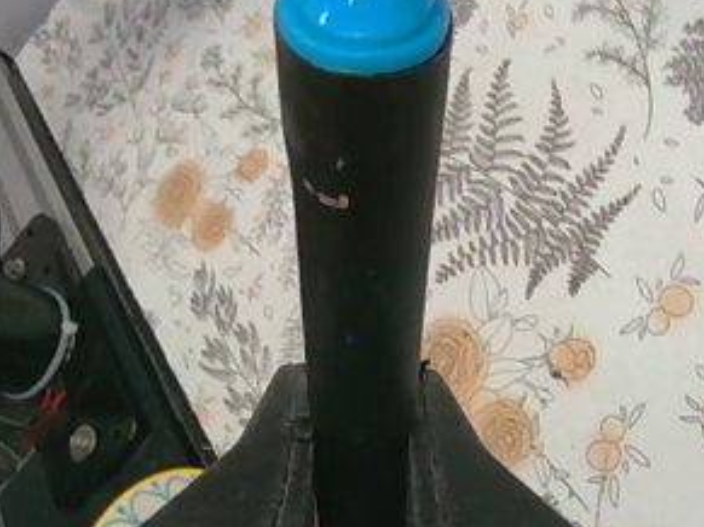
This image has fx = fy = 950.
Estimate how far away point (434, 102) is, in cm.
8.7
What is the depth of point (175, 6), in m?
0.601
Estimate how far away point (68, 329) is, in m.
0.522
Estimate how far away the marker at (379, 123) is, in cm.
9.0
